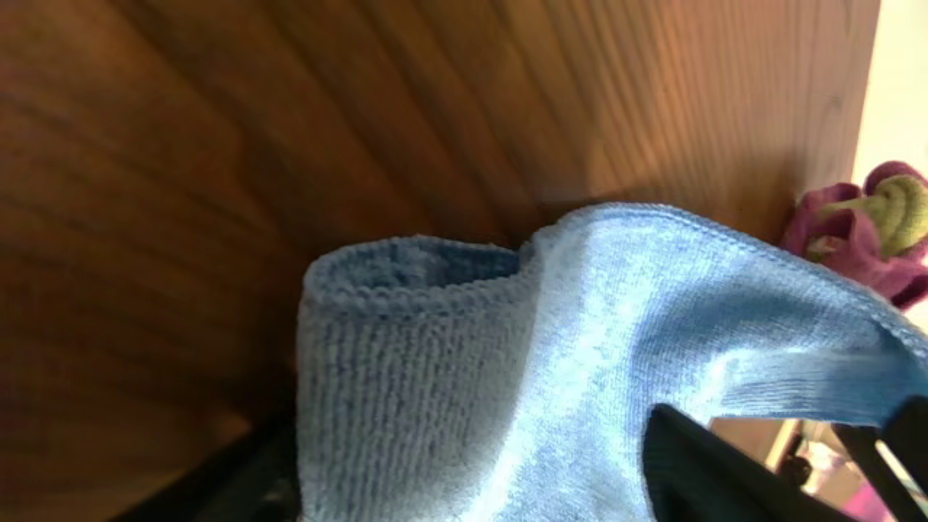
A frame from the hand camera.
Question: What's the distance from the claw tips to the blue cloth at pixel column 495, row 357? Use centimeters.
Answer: Something like 1.9 centimeters.

